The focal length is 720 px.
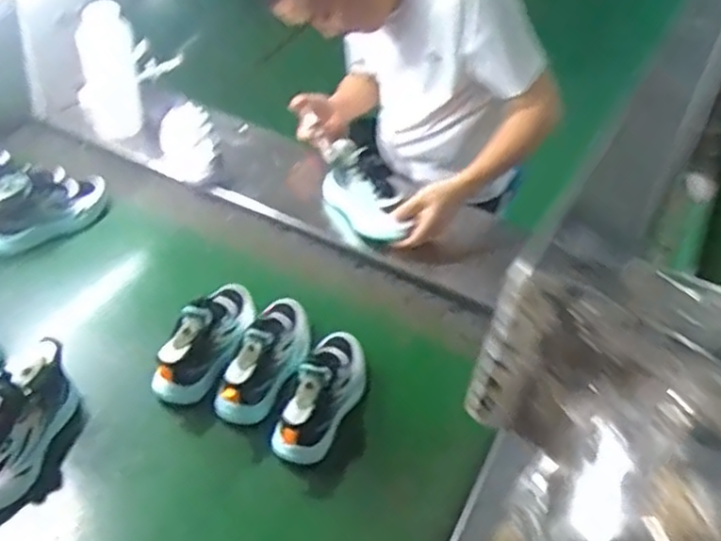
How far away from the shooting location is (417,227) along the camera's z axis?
1213 mm

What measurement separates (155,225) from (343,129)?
1.395 feet

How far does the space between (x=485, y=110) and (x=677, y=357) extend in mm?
1157

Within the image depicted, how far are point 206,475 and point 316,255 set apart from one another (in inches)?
18.70

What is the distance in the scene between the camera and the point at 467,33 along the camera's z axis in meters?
1.215

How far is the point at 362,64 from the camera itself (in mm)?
1550

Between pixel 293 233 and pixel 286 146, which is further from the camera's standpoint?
pixel 286 146

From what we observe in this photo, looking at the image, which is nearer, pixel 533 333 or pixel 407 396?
pixel 533 333

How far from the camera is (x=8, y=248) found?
1181 millimetres

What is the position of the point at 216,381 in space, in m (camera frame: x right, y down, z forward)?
(-0.205, 0.157, 1.017)

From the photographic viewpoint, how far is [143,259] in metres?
1.284

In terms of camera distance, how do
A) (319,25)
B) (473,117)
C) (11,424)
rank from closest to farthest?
1. (11,424)
2. (319,25)
3. (473,117)

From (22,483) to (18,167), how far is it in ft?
1.855

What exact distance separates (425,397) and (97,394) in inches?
18.28

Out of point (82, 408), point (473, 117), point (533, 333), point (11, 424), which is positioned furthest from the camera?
point (473, 117)

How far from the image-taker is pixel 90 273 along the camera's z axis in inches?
49.51

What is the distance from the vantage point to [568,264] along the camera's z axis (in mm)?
286

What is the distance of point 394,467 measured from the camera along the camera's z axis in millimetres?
975

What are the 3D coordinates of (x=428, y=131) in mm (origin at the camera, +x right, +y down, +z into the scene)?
(132, -271, 1394)

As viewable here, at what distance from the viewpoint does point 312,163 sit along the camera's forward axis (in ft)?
4.814

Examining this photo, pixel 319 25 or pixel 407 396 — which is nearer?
pixel 407 396

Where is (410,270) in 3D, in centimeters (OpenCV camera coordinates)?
(8.8, -0.1, 125.7)

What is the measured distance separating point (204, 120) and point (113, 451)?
662mm
